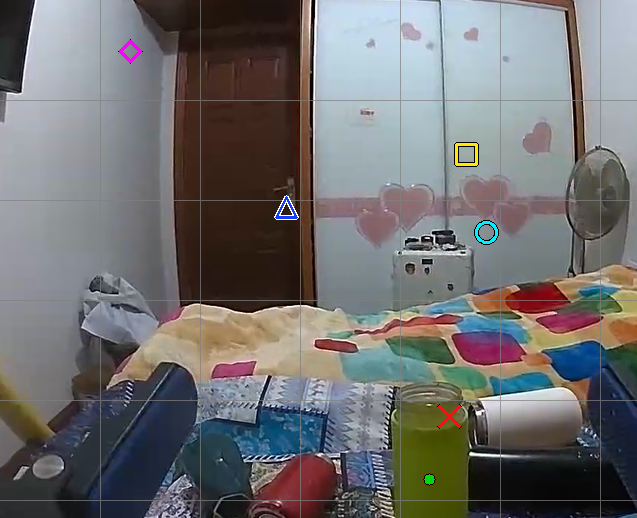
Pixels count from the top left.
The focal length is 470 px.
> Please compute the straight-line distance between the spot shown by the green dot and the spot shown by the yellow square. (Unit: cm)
224
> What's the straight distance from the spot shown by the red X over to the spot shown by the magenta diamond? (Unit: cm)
269
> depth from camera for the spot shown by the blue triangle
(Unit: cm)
301
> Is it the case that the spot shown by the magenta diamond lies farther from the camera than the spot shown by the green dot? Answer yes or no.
yes
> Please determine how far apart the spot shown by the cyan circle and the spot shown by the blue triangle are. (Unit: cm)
127
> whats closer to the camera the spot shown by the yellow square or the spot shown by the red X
spot shown by the red X
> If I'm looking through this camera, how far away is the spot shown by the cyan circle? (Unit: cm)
238
